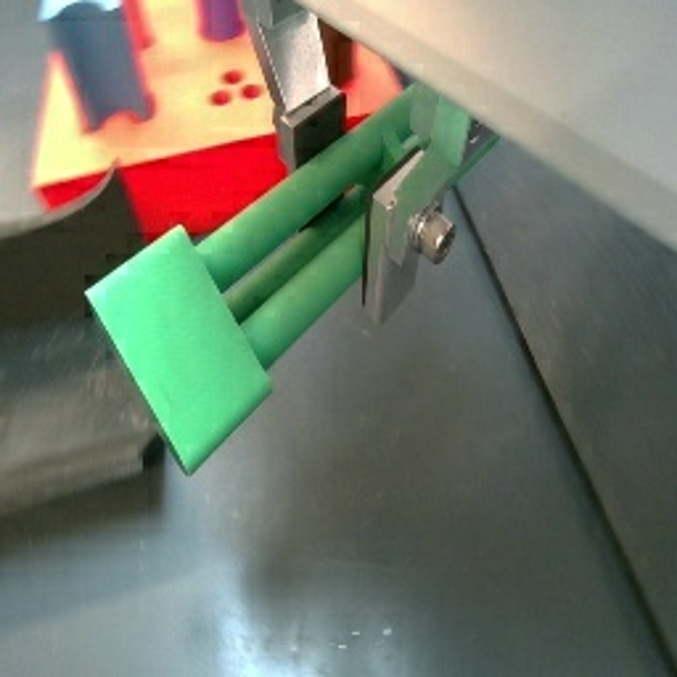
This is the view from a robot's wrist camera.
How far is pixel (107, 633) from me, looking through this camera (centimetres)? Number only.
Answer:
17.7
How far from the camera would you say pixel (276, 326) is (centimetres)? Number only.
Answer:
12.2
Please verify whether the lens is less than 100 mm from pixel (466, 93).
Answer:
Yes
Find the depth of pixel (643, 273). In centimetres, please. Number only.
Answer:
19.9
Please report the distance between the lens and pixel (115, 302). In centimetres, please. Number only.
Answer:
10.6
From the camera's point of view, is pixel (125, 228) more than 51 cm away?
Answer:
No
